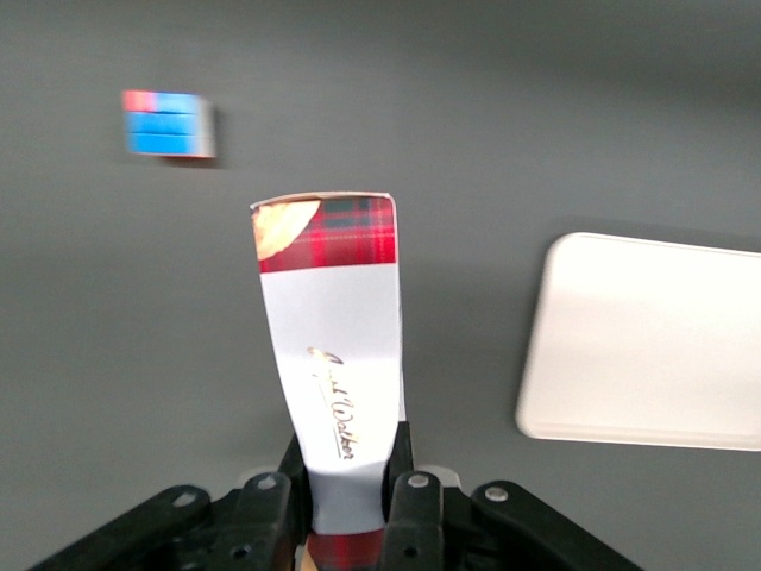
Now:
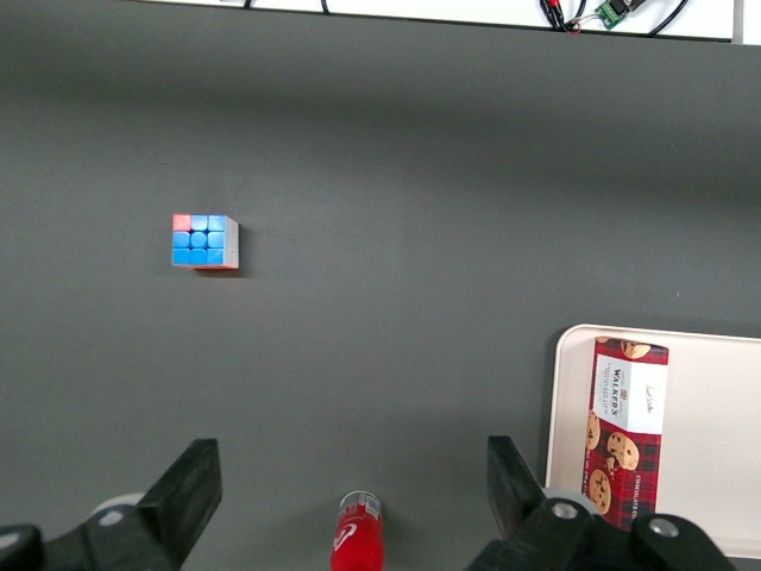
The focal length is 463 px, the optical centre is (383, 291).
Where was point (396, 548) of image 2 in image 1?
hidden
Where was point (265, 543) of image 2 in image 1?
[252, 439]
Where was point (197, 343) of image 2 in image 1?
[168, 242]
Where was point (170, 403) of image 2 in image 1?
[143, 307]
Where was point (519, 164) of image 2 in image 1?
[534, 45]
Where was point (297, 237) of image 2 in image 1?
[277, 123]
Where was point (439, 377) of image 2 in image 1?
[429, 283]
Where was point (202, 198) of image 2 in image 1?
[159, 68]
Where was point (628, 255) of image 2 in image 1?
[637, 158]
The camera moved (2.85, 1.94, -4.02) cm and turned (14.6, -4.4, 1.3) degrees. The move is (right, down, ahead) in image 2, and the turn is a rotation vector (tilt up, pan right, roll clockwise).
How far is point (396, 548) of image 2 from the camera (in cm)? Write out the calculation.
Same point in image 1: hidden, so can't triangulate
Estimated depth ≈ 54.9 cm
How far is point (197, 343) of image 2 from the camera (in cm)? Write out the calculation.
Same point in image 1: (168, 242)
Lens distortion: small
Corrected for the turn = (168, 242) rotated by (-14.6, 4.4, -1.3) degrees = (209, 365)
Shift in y = 365 - 343 = 22 px
Pixels from centre = 365 - 291 = 74 px
Depth = (focal length × move down - pixels from centre × move ahead) / shift = (463 × 1.94 - 74 × (-4.02)) / 22 = (898.22 - (-297.48)) / 22 = 1195.7 / 22 = 54.4 cm
